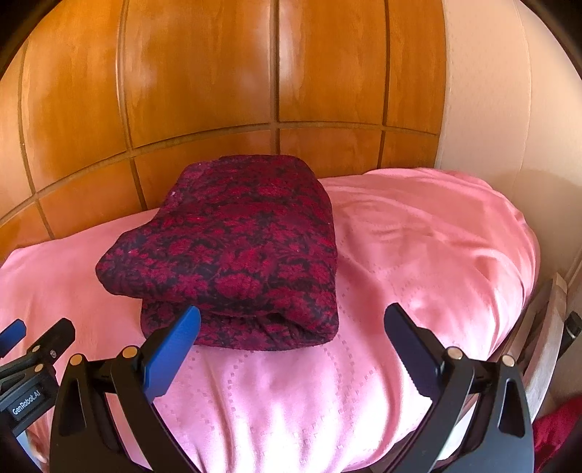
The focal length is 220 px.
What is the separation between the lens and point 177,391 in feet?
0.457

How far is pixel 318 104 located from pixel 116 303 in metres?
0.577

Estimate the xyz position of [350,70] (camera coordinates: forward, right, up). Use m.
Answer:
(0.417, 0.150, 0.434)

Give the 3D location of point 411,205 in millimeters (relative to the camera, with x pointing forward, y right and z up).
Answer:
(424, 259, 85)

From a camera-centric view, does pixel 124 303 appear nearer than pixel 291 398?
No

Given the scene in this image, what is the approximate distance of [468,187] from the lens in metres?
0.513

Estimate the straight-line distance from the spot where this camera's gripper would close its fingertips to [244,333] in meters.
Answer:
0.051

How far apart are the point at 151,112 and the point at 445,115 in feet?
3.032

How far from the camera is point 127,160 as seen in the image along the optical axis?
1.272ft

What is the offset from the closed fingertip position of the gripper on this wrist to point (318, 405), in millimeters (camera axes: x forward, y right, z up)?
(5, 20, -83)

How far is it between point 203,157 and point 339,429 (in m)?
0.534

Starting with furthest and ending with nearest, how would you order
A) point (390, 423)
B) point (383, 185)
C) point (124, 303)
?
point (383, 185) → point (124, 303) → point (390, 423)

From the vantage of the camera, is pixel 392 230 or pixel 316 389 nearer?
pixel 316 389

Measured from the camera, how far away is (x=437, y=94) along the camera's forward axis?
52.0cm

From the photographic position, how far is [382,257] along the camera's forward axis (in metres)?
0.286

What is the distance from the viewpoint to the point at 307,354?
171mm

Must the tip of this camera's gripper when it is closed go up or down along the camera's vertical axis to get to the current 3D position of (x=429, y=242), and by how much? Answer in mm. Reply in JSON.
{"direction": "up", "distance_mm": 41}

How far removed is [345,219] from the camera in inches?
14.72

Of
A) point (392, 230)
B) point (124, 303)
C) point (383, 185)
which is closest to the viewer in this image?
point (124, 303)

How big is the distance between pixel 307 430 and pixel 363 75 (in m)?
0.674

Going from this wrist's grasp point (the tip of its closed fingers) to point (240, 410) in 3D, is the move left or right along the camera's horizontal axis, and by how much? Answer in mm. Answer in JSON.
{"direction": "left", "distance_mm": 38}

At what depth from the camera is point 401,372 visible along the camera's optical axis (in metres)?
0.149

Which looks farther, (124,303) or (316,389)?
(124,303)

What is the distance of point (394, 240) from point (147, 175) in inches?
20.99

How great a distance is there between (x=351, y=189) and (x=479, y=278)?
0.336 meters

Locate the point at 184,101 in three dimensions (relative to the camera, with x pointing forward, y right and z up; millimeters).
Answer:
(365, -225, 306)

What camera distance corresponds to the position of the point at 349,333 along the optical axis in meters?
0.188
